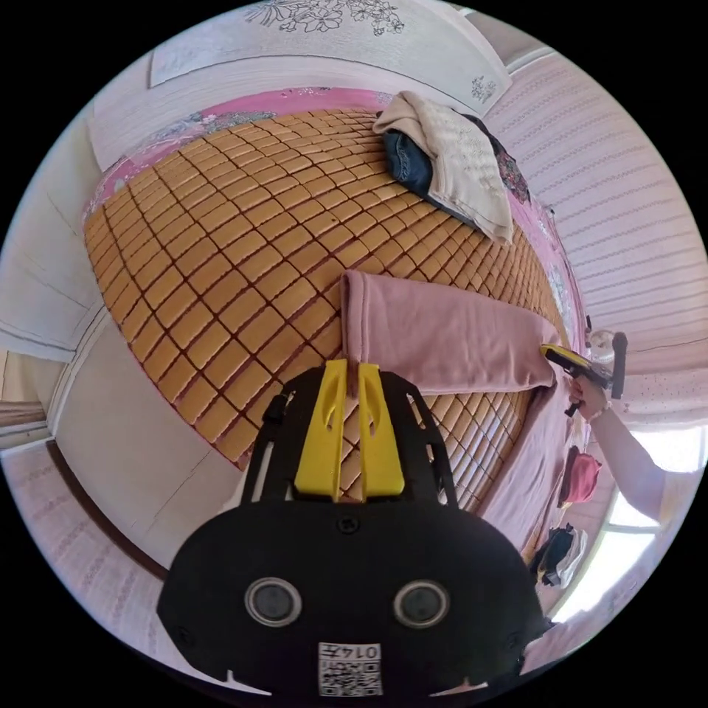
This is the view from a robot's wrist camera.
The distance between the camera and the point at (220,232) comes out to 166 millimeters.
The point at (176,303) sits 148 millimeters from the camera.
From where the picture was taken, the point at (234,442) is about 160 millimeters away.
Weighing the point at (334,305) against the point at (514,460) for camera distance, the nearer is the point at (334,305).
